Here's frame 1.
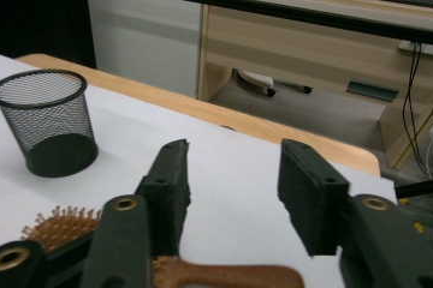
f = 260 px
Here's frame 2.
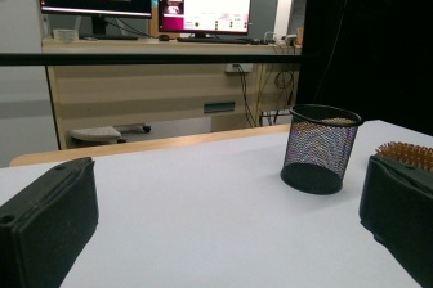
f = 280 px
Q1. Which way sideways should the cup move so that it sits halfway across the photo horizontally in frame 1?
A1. Right

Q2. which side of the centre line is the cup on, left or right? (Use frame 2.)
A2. Right

